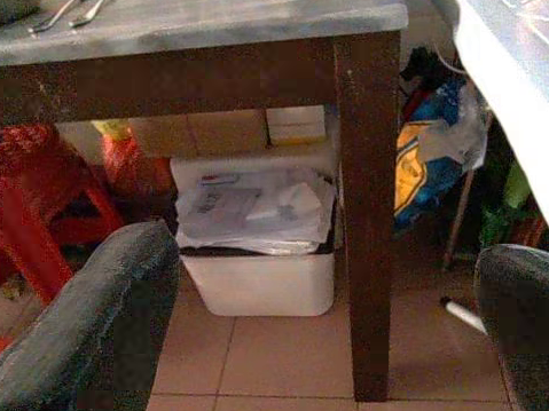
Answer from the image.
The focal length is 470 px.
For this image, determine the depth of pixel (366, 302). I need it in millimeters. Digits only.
676

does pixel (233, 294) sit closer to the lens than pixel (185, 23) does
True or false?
false

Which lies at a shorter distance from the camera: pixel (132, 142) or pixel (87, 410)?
pixel (87, 410)

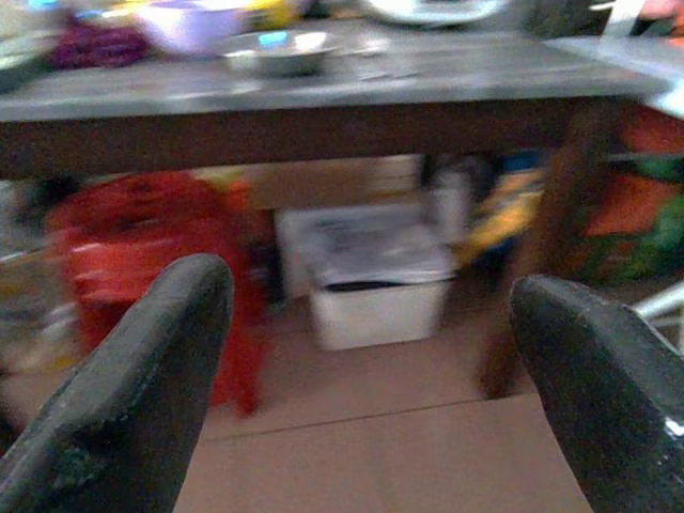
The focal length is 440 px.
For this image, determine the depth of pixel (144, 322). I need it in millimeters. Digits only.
70

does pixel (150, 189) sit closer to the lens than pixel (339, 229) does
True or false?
true

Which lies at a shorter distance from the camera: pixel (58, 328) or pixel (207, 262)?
pixel (207, 262)

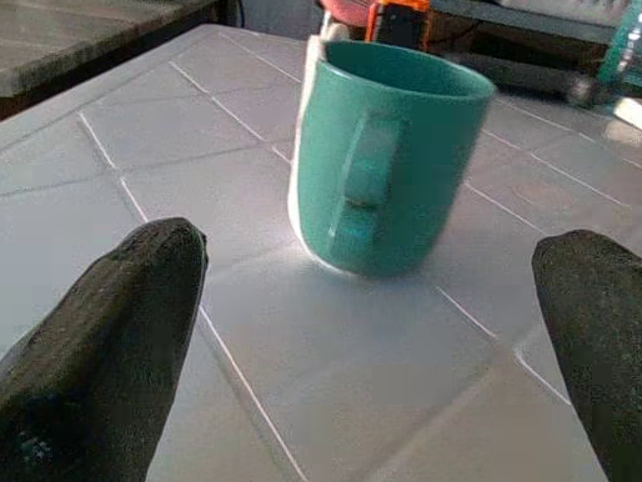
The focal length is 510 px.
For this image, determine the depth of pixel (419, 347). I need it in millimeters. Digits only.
210

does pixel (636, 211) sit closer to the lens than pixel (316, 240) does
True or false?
false

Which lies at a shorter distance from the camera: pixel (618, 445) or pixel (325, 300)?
pixel (618, 445)

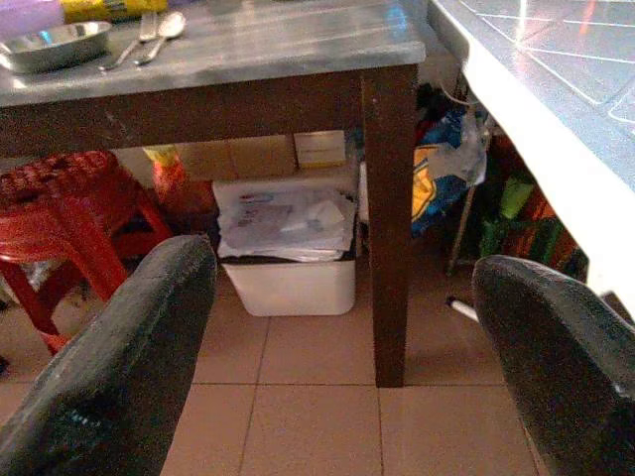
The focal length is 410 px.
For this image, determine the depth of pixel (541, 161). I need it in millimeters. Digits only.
255

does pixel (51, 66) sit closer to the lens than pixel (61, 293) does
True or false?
true

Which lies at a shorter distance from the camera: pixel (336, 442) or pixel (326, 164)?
pixel (336, 442)

